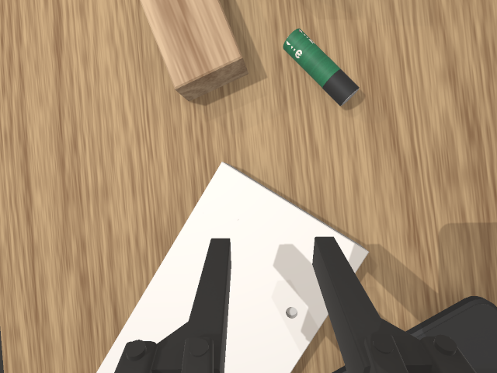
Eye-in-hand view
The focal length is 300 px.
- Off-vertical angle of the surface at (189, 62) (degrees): 90 degrees
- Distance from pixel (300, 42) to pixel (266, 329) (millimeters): 164 mm
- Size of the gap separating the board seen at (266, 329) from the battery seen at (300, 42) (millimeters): 64 mm
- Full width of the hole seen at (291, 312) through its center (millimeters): 6 mm
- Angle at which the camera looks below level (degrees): 82 degrees
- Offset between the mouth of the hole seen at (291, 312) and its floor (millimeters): 4 mm
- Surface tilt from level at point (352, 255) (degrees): 0 degrees
